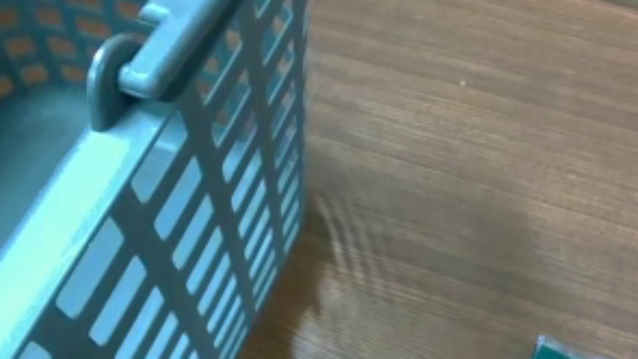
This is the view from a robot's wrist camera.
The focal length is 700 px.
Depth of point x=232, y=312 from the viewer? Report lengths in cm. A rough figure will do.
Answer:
About 33 cm from the camera.
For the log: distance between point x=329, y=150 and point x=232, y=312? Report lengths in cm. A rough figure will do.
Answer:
Just about 17 cm.
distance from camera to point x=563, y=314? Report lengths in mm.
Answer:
Maybe 399 mm.
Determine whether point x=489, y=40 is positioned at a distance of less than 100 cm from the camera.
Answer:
yes
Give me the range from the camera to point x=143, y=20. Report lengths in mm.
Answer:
Approximately 161 mm.
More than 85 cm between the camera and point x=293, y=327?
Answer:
no
